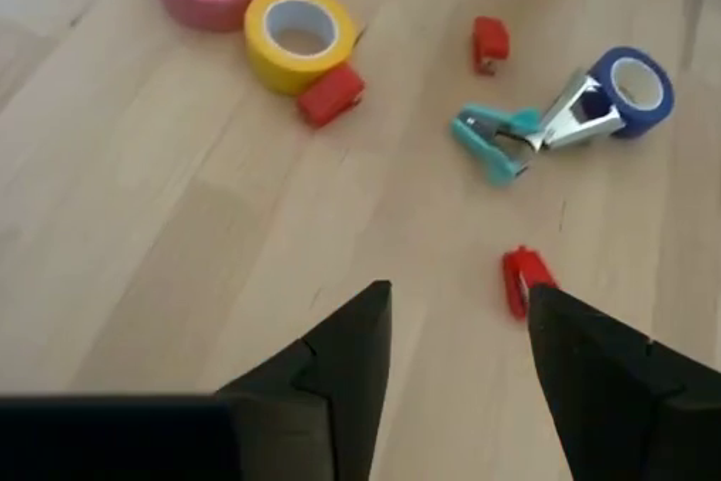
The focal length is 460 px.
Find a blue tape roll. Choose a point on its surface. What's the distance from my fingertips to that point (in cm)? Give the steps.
Where the fingertips would meet: pixel (465, 302), depth ≈ 10.9 cm
Blue tape roll: pixel (636, 83), depth ≈ 32.2 cm
Ahead = object depth − fingertip depth = 32.2 − 10.9 = 21.3 cm
Right of the fingertips ≈ 14.1 cm
Down from the fingertips ≈ -11.7 cm
Distance = √(ahead² + right² + down²) = √(21.3² + 14.1² + (-11.7)²) = 28.1 cm
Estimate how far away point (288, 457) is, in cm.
4.4
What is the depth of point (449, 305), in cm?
25.4
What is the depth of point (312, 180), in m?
0.26
